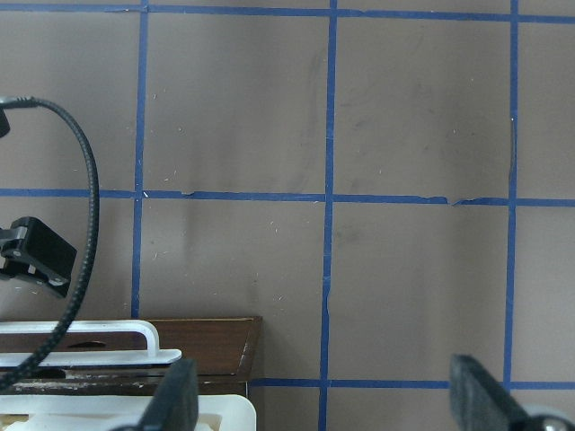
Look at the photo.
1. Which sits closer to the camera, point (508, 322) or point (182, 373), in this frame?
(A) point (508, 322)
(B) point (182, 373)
B
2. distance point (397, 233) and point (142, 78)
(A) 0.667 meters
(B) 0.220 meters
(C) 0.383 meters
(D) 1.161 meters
C
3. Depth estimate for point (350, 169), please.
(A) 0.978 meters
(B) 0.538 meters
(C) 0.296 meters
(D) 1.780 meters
B
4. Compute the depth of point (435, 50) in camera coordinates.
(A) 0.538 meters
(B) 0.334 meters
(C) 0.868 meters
A
